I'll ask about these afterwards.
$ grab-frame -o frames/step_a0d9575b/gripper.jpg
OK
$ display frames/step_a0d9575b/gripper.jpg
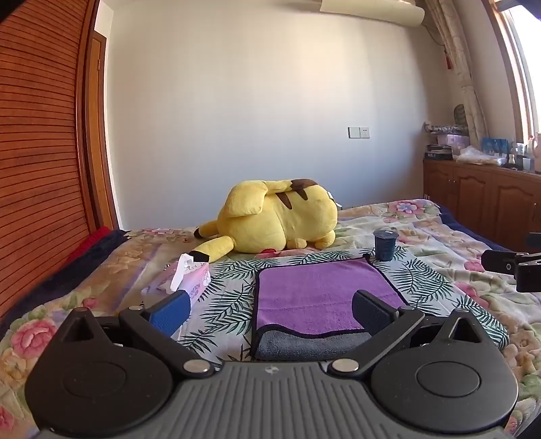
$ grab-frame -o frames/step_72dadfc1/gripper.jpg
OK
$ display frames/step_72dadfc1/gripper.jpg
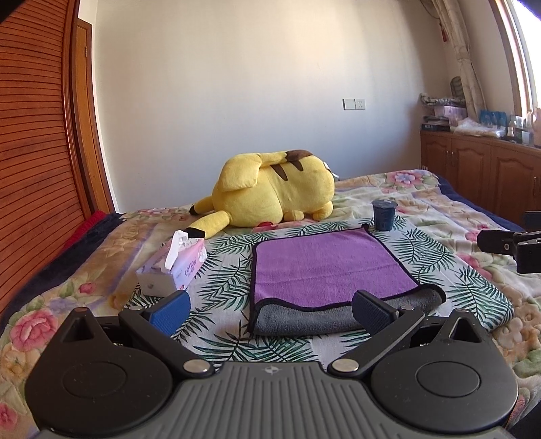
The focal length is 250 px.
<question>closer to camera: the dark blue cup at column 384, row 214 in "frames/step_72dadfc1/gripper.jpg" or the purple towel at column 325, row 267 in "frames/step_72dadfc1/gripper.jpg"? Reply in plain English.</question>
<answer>When the dark blue cup at column 384, row 214 in "frames/step_72dadfc1/gripper.jpg" and the purple towel at column 325, row 267 in "frames/step_72dadfc1/gripper.jpg" are compared by distance to the camera, the closer is the purple towel.</answer>
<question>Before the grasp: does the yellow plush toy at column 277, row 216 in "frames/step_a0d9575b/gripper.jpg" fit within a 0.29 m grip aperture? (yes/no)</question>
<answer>Yes</answer>
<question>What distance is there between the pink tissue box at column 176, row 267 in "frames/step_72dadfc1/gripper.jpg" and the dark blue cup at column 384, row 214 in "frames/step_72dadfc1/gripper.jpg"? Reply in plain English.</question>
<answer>Measured point to point, the pink tissue box at column 176, row 267 in "frames/step_72dadfc1/gripper.jpg" and the dark blue cup at column 384, row 214 in "frames/step_72dadfc1/gripper.jpg" are 0.488 m apart.</answer>
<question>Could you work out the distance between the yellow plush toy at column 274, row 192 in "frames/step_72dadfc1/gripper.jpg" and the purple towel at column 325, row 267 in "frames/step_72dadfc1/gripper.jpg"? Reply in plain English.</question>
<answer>As the crow flies, the yellow plush toy at column 274, row 192 in "frames/step_72dadfc1/gripper.jpg" to the purple towel at column 325, row 267 in "frames/step_72dadfc1/gripper.jpg" is 0.351 m.</answer>
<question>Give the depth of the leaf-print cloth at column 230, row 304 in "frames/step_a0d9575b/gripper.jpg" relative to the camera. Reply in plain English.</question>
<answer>From where the picture was taken, the leaf-print cloth at column 230, row 304 in "frames/step_a0d9575b/gripper.jpg" is about 0.485 m away.</answer>
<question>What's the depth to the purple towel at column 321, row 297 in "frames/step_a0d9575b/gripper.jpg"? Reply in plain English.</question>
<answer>The z-distance from the camera to the purple towel at column 321, row 297 in "frames/step_a0d9575b/gripper.jpg" is 0.475 m.</answer>
